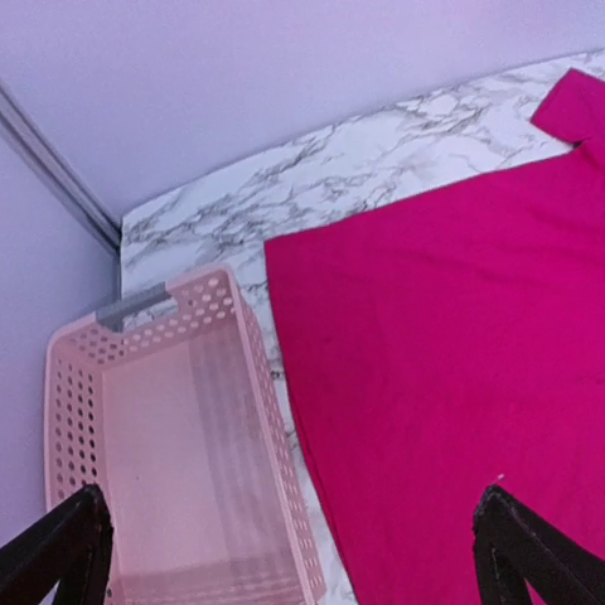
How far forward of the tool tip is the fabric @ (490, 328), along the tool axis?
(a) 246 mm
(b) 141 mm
a
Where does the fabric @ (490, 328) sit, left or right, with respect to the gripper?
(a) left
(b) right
b
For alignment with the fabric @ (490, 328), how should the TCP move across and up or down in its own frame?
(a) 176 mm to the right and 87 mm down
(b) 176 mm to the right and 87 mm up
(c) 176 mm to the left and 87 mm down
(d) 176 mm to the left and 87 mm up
a
